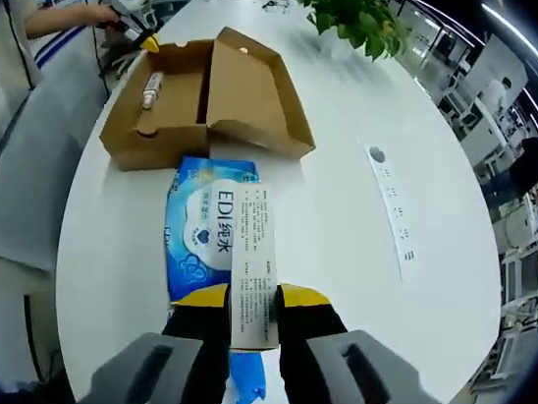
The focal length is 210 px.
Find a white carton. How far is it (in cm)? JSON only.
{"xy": [254, 276], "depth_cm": 11.6}
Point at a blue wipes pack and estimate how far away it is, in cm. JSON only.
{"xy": [199, 228], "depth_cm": 22.8}
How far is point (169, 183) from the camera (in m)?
0.29
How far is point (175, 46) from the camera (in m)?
0.35
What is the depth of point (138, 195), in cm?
27.9
